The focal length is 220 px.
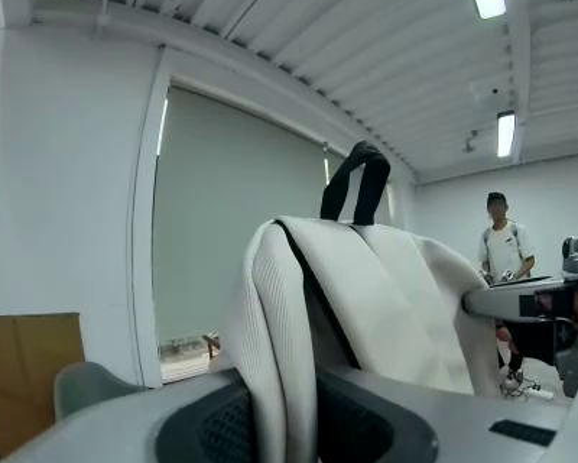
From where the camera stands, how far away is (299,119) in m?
2.058

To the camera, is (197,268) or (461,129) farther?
(461,129)

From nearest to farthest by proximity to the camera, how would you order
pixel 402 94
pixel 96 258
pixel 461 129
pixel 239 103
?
pixel 96 258
pixel 239 103
pixel 402 94
pixel 461 129

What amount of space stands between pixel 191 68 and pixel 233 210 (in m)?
1.107

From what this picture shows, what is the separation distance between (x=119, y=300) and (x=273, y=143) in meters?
1.722

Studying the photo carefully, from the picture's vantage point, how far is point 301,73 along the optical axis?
1.837 metres

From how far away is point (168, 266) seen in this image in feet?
4.021

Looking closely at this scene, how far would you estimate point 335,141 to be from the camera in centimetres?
244.3

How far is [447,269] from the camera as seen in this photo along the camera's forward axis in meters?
0.175

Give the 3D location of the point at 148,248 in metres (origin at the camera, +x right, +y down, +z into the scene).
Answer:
(-0.718, 0.071, 0.996)

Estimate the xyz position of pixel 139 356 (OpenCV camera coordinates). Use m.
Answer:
(-0.753, 0.607, 0.850)

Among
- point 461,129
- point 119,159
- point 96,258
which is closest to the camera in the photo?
point 96,258

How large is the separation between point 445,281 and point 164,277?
1.386 m

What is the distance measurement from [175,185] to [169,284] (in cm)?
63.5

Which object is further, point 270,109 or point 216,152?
point 270,109

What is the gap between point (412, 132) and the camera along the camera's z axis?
2697 mm

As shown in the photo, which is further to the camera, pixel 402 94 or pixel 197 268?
pixel 402 94

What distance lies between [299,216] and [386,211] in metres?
2.026

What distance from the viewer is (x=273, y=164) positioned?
1930mm

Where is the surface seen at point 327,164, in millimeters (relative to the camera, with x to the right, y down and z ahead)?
(439, -780, 2474)

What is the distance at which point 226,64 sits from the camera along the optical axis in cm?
145.2

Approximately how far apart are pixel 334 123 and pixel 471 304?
2.458 meters

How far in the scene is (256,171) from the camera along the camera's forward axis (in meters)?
1.787
